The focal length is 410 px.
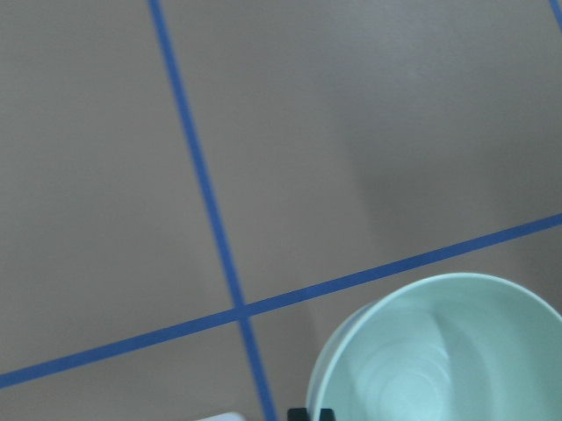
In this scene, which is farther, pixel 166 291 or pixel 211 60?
pixel 211 60

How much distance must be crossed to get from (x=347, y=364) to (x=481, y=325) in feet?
0.24

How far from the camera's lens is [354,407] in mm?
211

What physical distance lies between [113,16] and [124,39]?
0.03 metres

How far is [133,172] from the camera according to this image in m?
0.35

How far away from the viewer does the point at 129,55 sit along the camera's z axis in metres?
0.36

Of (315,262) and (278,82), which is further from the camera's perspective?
(278,82)

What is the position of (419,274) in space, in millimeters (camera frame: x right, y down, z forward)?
(123, 56, 366)

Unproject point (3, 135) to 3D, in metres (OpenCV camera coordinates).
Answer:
(-0.231, -0.064, 0.337)

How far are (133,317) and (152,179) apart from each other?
4.51 inches

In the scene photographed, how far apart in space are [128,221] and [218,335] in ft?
0.39

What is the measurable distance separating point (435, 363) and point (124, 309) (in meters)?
0.24

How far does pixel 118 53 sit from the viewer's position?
0.36 m

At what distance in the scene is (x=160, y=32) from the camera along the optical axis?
1.218ft

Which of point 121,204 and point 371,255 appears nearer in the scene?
point 121,204

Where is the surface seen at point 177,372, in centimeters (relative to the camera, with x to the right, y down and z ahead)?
(-8.3, 12.7, 32.6)

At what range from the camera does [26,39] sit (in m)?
0.35

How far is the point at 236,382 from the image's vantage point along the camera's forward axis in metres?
0.33

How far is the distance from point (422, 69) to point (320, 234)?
0.639ft

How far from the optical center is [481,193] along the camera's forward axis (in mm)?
387

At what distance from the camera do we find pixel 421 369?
0.22 metres
